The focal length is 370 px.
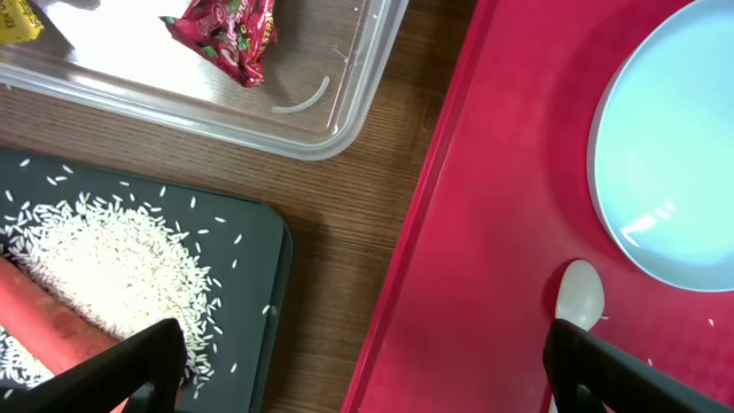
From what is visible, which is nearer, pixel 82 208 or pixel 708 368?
pixel 82 208

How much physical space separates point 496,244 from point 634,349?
13.5 centimetres

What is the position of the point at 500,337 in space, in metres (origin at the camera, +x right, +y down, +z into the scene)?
(0.092, 0.090, 0.256)

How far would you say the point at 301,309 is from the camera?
0.24 meters

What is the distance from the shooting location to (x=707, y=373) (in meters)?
0.27

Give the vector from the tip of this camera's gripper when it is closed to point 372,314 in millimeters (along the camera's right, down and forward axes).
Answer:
(4, 38, 154)

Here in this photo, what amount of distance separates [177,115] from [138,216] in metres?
0.07

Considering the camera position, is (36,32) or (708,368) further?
(708,368)

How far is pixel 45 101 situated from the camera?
8.28 inches

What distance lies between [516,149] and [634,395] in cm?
19.2

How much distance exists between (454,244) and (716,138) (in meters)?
0.19

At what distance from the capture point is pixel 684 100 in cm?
23.7

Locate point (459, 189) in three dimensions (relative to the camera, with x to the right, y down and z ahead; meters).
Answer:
(0.058, -0.011, 0.237)

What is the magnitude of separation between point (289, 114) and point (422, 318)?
0.514ft

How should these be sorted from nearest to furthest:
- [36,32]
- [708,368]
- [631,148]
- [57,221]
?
1. [36,32]
2. [57,221]
3. [631,148]
4. [708,368]

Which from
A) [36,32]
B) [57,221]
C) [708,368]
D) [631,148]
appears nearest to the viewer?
[36,32]

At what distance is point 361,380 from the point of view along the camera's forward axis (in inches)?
9.92

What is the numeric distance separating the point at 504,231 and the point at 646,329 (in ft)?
0.44

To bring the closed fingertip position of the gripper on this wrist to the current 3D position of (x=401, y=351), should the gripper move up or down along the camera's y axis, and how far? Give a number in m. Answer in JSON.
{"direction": "down", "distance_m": 0.064}

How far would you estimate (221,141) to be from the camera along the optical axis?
22.3 cm

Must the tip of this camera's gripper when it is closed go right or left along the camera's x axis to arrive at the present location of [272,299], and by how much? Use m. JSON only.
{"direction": "left", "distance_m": 0.060}

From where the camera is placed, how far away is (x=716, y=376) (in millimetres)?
276

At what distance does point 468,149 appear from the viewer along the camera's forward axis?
0.768 feet

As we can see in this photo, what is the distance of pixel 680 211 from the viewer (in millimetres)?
250

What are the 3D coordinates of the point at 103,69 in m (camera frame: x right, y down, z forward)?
(-0.151, -0.079, 0.210)

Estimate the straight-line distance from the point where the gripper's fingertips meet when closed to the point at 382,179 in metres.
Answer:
0.15

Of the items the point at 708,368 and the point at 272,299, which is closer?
the point at 272,299
